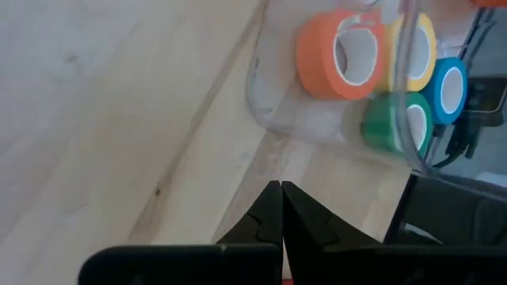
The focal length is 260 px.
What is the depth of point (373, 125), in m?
0.208
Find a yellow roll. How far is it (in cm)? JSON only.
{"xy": [423, 58], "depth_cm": 20.7}
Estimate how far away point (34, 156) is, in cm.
11.5
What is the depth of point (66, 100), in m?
0.118
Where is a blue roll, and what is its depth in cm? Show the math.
Location: (444, 92)
Endpoints: (444, 58), (444, 123)
Size in the image = 123 − 58 = 65 px
Actual size ≈ 5.8 cm
Depth = focal length × actual size / size in the image = 260 × 5.8 / 65 = 23.2 cm
